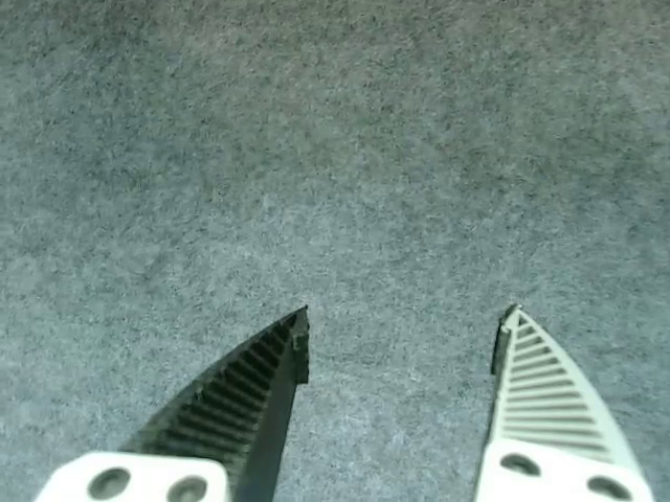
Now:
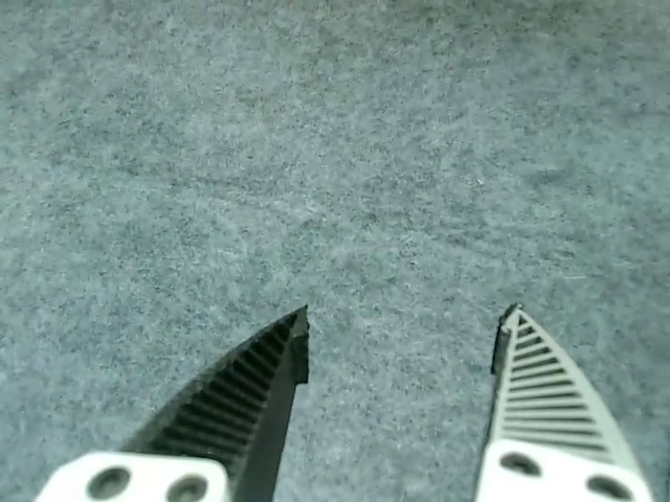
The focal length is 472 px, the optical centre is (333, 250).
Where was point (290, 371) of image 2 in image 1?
on the gripper
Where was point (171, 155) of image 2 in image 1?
hidden
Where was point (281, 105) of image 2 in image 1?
[377, 283]
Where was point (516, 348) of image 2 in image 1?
on the gripper
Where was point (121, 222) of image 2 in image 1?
hidden
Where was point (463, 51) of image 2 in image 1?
[533, 224]
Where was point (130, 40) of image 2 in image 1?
[234, 221]
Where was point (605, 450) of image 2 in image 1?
on the gripper
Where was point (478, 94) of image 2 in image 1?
[549, 268]
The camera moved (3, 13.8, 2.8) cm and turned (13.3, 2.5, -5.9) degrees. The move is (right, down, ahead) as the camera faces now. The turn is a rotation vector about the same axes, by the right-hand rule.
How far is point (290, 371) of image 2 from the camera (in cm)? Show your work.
Same point in image 1: it moves with the camera, so can't triangulate
Depth ≈ 11.7 cm
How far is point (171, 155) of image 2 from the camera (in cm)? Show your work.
Same point in image 1: hidden, so can't triangulate
Depth ≈ 20.4 cm
